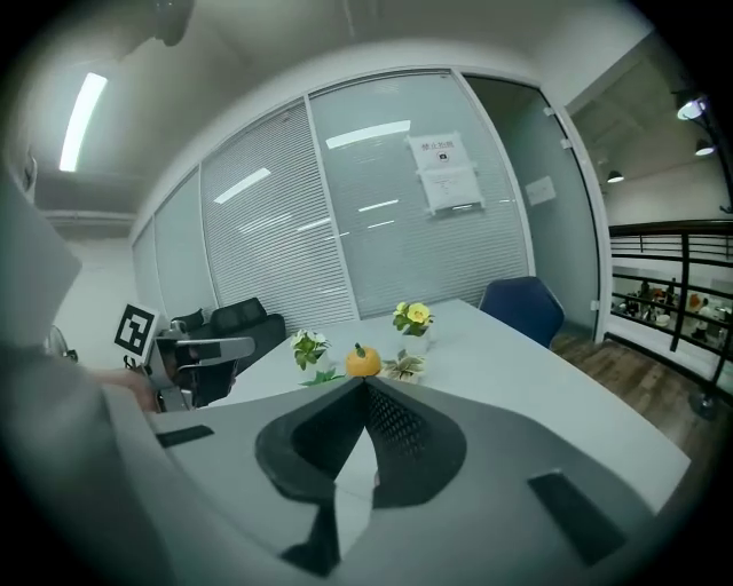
Which is nearest the camera out of the spot at (456,363) and the spot at (388,219)? Use a full sentence.
Answer:
Of the two, the spot at (456,363) and the spot at (388,219), the one nearest the camera is the spot at (456,363).
need distance the spot at (373,294) to the spot at (230,171)
Round it. Use a full sentence.
Answer:
A straight line from the spot at (373,294) to the spot at (230,171) would be 57 inches long.
Estimate the distance from the camera to the spot at (373,294). Round it. Use a full sentence.
Answer:
The spot at (373,294) lies at roughly 39 inches from the camera.
Which is at less depth: the spot at (452,215) or the spot at (425,364)? Use a full sentence.
Answer:
Looking at the spot at (452,215) and the spot at (425,364), what sits nearer the lens is the spot at (425,364).
distance from the spot at (452,215) to the spot at (456,363)? Round it. Use a full sentence.
Answer:
The spot at (452,215) and the spot at (456,363) sit about 32 inches from each other.
distance from camera to the spot at (427,306)? Round it. Use a full sentence.
Answer:
The spot at (427,306) has a depth from the camera of 37 inches.
